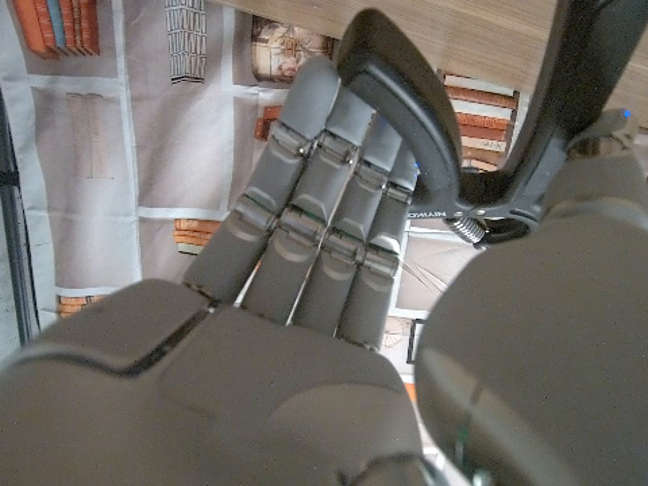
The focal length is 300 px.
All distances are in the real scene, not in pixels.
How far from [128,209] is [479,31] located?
646 mm

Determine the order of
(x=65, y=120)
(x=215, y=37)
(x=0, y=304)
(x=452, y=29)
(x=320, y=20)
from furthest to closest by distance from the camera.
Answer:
(x=0, y=304) → (x=65, y=120) → (x=215, y=37) → (x=320, y=20) → (x=452, y=29)

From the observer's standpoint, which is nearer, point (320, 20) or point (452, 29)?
point (452, 29)

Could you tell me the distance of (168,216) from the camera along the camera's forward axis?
0.605 metres

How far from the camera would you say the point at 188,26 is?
52.6 cm

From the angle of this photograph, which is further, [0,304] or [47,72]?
[0,304]

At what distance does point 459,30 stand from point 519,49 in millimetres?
83

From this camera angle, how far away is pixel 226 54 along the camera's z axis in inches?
20.86

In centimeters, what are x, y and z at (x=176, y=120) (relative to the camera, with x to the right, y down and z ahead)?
(-26.1, -20.1, 56.2)

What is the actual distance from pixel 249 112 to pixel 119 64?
23.0cm

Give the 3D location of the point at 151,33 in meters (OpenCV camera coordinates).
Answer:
(-0.286, -0.324, 0.534)

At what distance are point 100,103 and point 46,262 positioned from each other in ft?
1.047

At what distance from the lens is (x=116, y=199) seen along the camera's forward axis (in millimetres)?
605

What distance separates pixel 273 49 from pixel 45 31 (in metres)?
0.384

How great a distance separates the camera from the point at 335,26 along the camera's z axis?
1.522 ft

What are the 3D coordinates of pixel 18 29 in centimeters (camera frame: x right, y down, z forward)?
(-50.8, -32.9, 55.0)

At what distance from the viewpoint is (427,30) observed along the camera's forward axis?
0.403m

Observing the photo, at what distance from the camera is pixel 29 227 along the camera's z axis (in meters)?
0.627

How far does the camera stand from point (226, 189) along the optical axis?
0.577m

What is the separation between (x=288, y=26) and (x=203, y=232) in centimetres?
37.0

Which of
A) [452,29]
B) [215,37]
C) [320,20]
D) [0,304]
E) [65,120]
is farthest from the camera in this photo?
[0,304]

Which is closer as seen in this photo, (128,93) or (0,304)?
(128,93)

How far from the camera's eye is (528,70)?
0.433 metres
